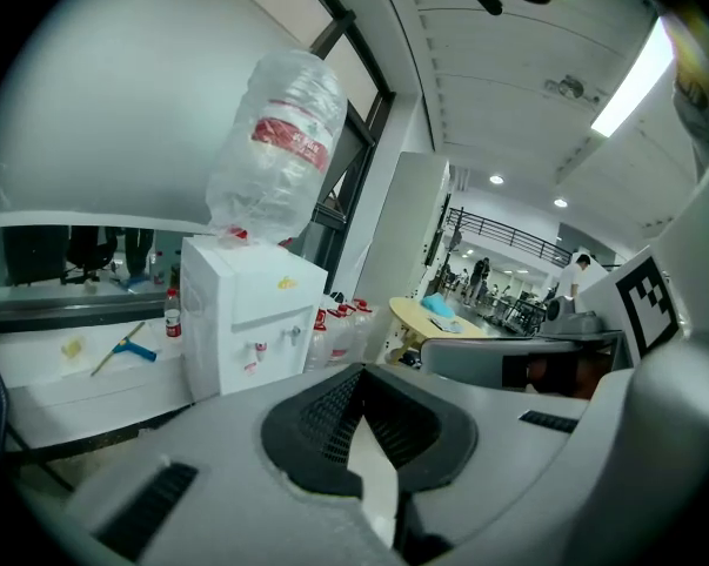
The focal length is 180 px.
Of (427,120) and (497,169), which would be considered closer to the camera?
(427,120)

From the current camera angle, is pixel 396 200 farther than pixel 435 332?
Yes

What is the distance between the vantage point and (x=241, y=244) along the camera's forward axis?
1.068 feet

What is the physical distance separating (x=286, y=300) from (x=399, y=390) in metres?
0.358

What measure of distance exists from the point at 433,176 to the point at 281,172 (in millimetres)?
1351

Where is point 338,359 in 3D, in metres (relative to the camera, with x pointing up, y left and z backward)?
(-0.531, 0.115, -1.169)

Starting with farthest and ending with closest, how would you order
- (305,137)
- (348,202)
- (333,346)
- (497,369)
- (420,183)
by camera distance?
(348,202) → (420,183) → (333,346) → (305,137) → (497,369)

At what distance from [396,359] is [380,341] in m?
0.496

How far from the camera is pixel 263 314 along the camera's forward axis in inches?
13.51

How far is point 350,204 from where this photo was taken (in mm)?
1510

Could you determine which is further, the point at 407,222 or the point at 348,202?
the point at 348,202

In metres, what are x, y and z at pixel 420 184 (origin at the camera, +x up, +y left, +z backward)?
(0.793, -0.530, -1.262)

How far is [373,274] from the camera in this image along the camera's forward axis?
149.8 cm

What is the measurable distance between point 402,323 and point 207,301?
61.1cm

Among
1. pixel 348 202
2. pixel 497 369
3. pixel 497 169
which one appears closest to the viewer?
pixel 497 369

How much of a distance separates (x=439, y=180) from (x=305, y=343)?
4.758ft

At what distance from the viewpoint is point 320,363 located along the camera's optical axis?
93.7cm

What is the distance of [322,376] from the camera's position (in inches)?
3.57

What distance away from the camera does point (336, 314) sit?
111.8cm

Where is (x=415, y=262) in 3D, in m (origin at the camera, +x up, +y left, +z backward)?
(0.160, -0.477, -1.330)

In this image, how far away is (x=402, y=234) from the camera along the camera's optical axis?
4.460 feet

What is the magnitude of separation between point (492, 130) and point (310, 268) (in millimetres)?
2862

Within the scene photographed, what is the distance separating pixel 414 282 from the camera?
1.637 metres
